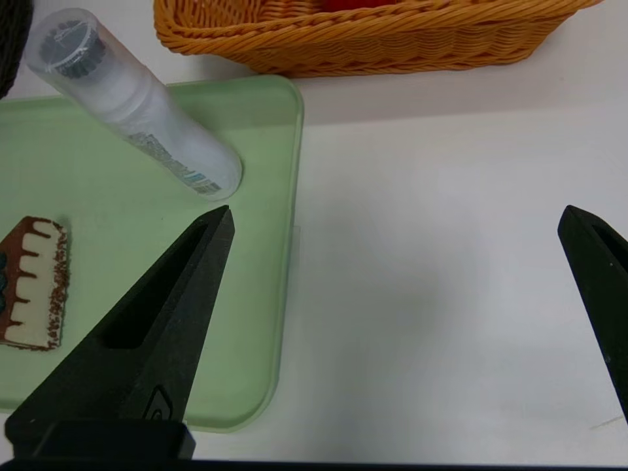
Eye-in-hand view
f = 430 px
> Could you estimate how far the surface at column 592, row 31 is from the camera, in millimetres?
Approx. 295 mm
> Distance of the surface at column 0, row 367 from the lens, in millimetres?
Approx. 351 mm
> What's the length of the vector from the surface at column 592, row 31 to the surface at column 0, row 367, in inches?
Approx. 20.4 in
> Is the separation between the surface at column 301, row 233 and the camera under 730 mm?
Yes
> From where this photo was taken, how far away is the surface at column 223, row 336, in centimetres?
Approx. 30.5 cm
